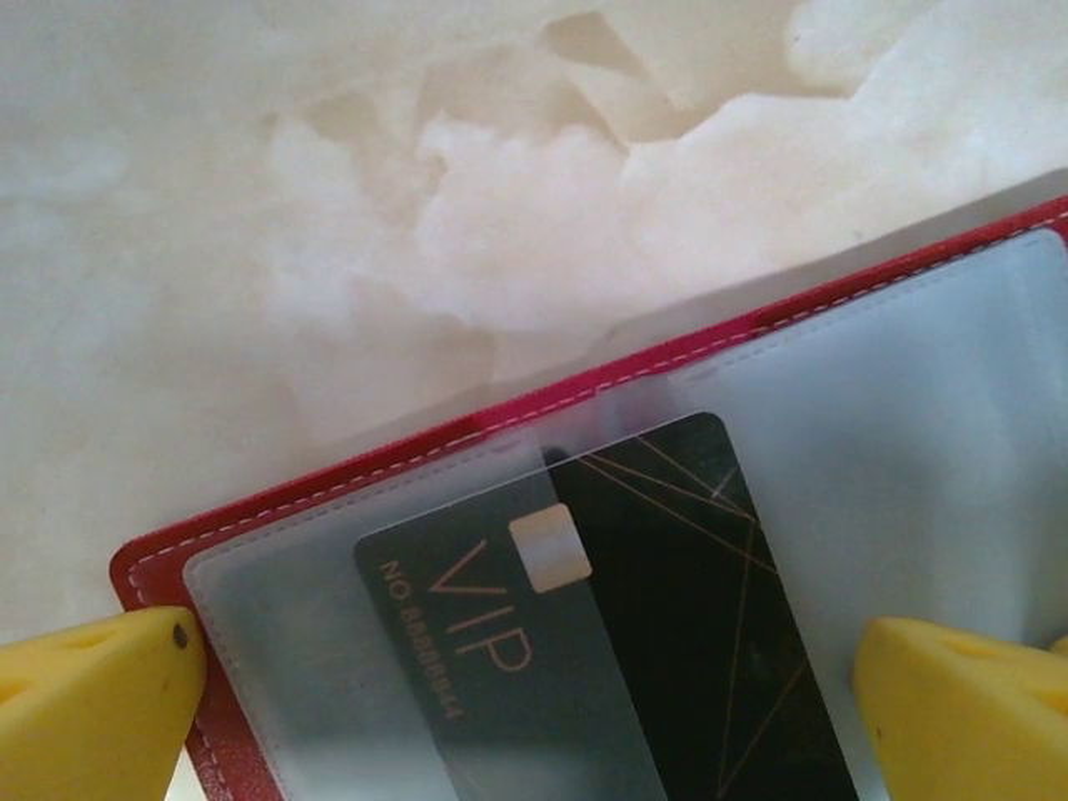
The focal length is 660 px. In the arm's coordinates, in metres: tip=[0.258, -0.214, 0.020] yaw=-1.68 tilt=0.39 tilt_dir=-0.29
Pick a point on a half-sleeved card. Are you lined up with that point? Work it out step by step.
Half-sleeved card: at (668, 584)
Where the gripper would land: (528, 645)
Offset right in the image ~ 0.019 m
Offset up in the image ~ 0.009 m
Image right, in the arm's axes = (cos(yaw), sin(yaw)) = (cos(-1.68), sin(-1.68)) = (-0.109, -0.994)
Image up, in the arm's axes = (-sin(yaw), cos(yaw)) = (0.994, -0.109)
Move = offset right * image right + offset up * image up = 0.019 * (-0.109, -0.994) + 0.009 * (0.994, -0.109) = (0.007, -0.020) m
Goal = tip + move = (0.258, -0.214) + (0.007, -0.020) = (0.265, -0.234) m
Length of the move = sqrt(0.007**2 + (-0.020)**2) = 0.021 m
Lined up (within 0.02 m)? 0.021 >= 0.02, so no
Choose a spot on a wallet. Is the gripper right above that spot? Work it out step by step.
Wallet: at (334, 484)
Where the gripper would land: (528, 645)
Offset right in the image ~ -0.029 m
Offset up in the image ~ 0.022 m
Image right, in the arm's axes = (cos(yaw), sin(yaw)) = (cos(-1.68), sin(-1.68)) = (-0.109, -0.994)
Image up, in the arm's axes = (-sin(yaw), cos(yaw)) = (0.994, -0.109)
Move = offset right * image right + offset up * image up = -0.029 * (-0.109, -0.994) + 0.022 * (0.994, -0.109) = (0.025, 0.026) m
Goal = tip + move = (0.258, -0.214) + (0.025, 0.026) = (0.283, -0.188) m
Length of the move = sqrt(0.025**2 + 0.026**2) = 0.036 m
Lined up (within 0.02 m)? 0.036 >= 0.02, so no
